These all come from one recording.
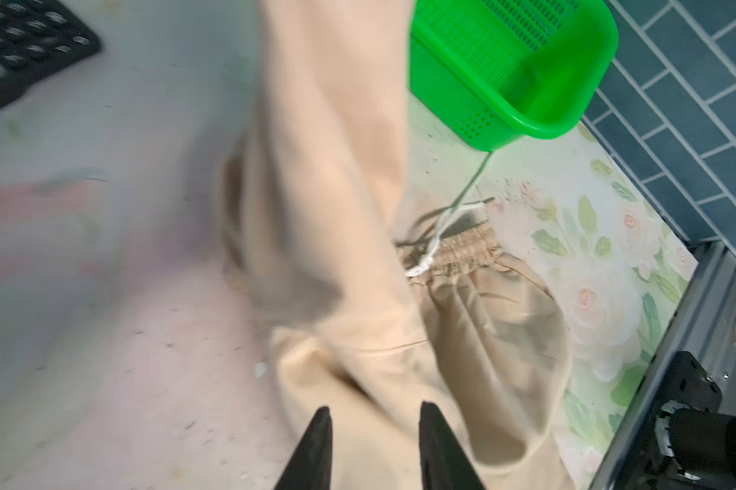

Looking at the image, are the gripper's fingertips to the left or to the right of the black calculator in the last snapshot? right
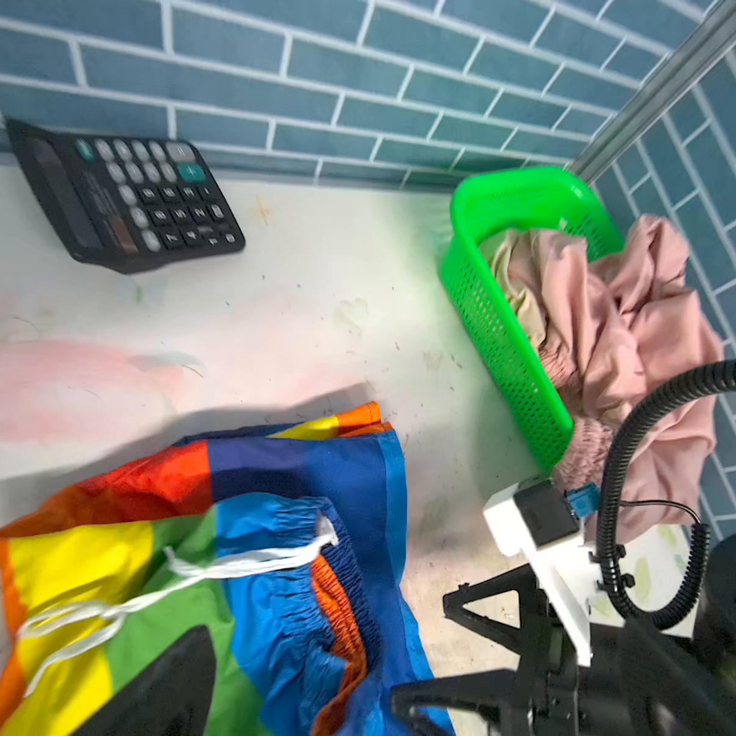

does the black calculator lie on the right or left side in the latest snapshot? left
